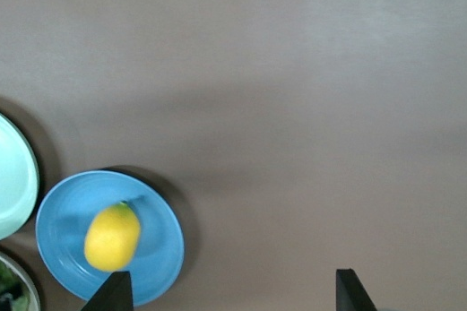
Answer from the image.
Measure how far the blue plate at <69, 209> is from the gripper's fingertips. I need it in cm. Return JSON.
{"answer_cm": 38.0}
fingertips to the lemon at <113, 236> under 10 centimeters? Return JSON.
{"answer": false}
